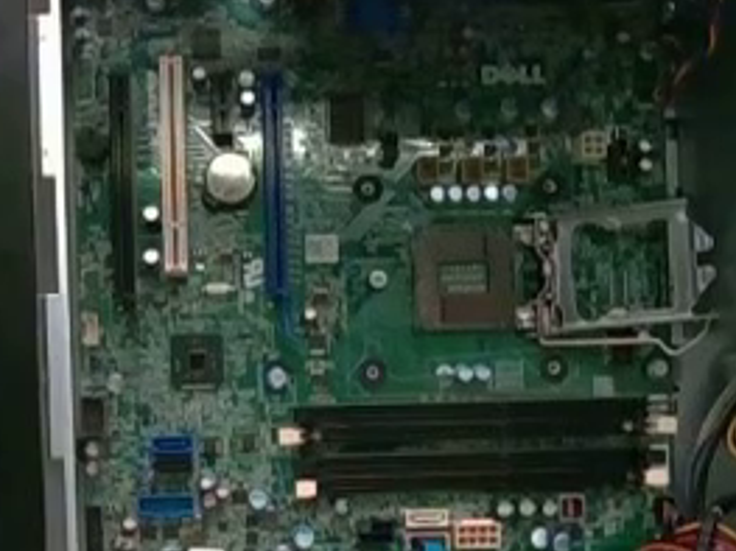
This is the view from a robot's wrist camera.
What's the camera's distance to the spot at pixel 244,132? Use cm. Looks like 46 centimetres.
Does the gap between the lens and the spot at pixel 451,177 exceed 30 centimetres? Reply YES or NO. YES
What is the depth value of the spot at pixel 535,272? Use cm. Approximately 46 centimetres.
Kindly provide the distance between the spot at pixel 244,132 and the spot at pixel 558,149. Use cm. Looks like 13 centimetres.
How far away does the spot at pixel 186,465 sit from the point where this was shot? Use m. Estimated at 0.43 metres.
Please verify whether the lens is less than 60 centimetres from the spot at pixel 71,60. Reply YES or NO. YES
